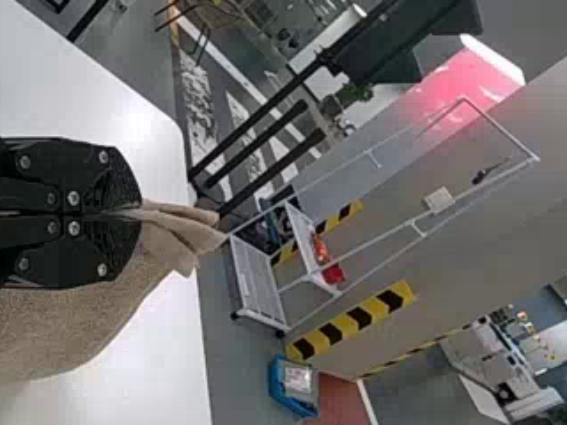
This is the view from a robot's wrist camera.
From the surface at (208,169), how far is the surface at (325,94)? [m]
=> I'd say 8.156 m.
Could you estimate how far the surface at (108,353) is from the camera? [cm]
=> That's 37.6 cm.
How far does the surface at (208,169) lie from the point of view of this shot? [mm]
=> That's 2847 mm.
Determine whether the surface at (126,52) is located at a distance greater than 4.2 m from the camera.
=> No
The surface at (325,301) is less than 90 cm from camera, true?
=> No
